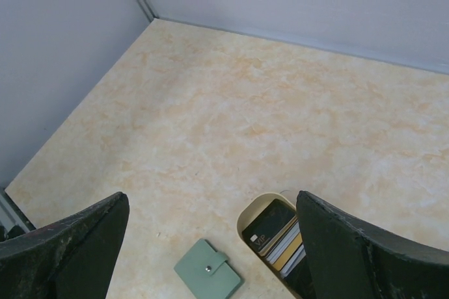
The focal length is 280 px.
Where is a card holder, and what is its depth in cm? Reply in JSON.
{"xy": [205, 272], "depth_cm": 47.4}
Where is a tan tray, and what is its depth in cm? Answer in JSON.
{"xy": [259, 204], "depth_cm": 49.2}
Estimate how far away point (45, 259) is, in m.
0.076
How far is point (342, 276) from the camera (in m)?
0.096
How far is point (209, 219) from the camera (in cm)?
53.6
